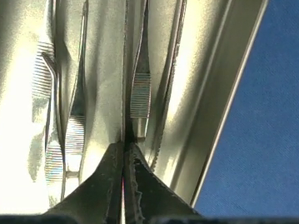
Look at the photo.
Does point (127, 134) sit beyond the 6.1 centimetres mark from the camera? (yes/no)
yes
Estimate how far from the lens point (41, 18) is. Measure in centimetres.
about 12.6 centimetres
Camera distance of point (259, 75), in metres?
about 0.144 metres
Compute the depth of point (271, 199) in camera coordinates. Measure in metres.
about 0.169 metres
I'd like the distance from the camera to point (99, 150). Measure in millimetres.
about 152 millimetres
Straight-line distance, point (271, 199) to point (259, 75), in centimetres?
about 6.2 centimetres
